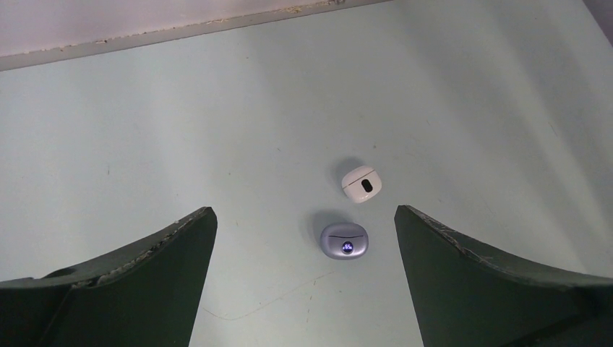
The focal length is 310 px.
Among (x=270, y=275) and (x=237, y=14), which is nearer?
(x=270, y=275)

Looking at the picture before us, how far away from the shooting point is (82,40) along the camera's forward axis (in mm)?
440

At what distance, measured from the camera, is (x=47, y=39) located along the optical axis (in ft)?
1.37

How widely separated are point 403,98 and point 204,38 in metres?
0.33

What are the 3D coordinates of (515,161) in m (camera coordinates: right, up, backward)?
(0.343, 0.020, -0.511)

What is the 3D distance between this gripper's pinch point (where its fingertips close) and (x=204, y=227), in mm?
46

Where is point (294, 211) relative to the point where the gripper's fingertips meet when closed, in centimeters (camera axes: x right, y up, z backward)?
(-1.8, -3.2, -27.6)

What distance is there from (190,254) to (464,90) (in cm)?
54.8

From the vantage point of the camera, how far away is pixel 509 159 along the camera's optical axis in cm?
51.0

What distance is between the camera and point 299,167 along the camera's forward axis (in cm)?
44.3

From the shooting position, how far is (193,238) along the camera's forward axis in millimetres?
121

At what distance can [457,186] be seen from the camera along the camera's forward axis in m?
0.48

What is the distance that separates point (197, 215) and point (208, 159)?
0.31 meters

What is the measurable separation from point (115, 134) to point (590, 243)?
73.1 centimetres

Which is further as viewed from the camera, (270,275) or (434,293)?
(270,275)

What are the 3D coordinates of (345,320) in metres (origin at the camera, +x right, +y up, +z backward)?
(0.047, -0.188, -0.398)

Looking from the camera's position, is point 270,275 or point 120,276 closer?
point 120,276

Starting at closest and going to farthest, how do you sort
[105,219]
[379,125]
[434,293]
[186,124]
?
1. [434,293]
2. [105,219]
3. [186,124]
4. [379,125]

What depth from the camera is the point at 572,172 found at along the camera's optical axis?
525mm

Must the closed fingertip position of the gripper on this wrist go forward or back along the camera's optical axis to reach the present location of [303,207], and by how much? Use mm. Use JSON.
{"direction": "forward", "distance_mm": 279}

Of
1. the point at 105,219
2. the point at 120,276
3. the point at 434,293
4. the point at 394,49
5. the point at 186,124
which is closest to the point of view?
the point at 120,276

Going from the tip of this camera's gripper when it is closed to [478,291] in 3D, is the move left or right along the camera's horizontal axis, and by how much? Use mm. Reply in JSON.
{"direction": "right", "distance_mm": 43}

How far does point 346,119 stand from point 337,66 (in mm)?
94

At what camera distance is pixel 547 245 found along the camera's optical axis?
478 mm

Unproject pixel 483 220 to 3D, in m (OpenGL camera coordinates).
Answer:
(0.266, -0.071, -0.471)

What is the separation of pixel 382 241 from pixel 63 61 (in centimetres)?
50.9

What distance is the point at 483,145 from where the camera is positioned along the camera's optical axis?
1.668ft
